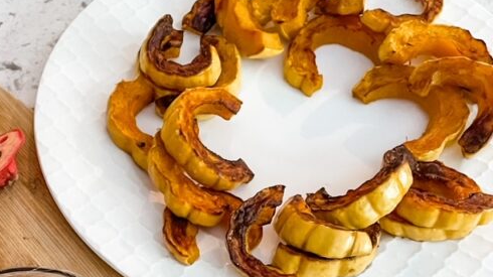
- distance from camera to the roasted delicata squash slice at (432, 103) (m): 0.758
